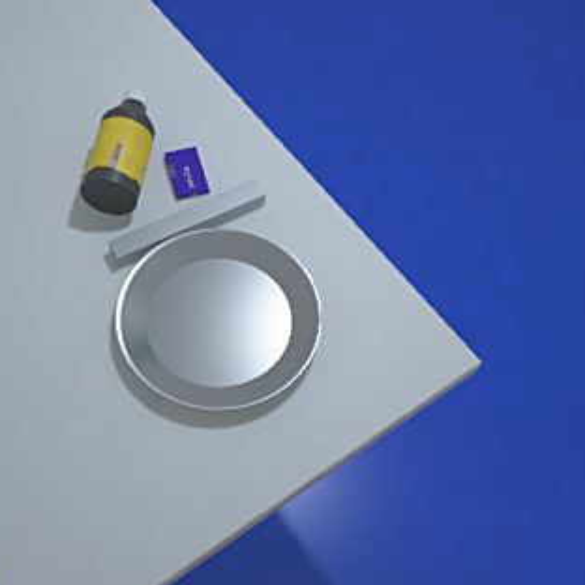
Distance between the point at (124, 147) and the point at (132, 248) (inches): 4.3 in
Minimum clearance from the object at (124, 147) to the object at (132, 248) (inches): 1.0 in
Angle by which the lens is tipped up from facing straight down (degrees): 30 degrees
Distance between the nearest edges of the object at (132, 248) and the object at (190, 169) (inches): 0.7 in
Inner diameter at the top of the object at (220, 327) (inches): 8.2 in
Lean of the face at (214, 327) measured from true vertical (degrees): 90 degrees
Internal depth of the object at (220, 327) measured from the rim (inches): 0.6 in
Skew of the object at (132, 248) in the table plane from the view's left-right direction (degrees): 30 degrees
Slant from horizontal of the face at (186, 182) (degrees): 1 degree
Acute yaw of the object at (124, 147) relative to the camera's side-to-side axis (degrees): 83 degrees
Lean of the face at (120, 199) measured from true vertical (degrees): 0 degrees
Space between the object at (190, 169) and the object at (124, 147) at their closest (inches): 0.6 in
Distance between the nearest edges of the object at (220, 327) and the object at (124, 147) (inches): 2.1 in
